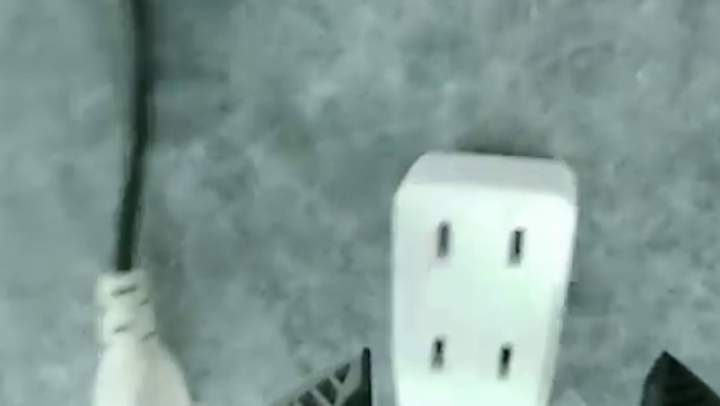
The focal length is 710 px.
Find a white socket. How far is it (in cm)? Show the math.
Location: (484, 287)
Edges: (393, 293), (564, 306)
Apparent size = √((564 − 393)² + (306 − 293)²) = 171 px
Physical size ≈ 3.0 cm
Depth = focal length × physical size ÷ apparent size = 710 × 3.0 ÷ 171 = 12.5 cm
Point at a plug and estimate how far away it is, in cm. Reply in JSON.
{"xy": [137, 383], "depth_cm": 15.0}
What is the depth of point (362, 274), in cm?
15.1
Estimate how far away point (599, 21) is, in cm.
12.6
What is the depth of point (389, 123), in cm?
13.8
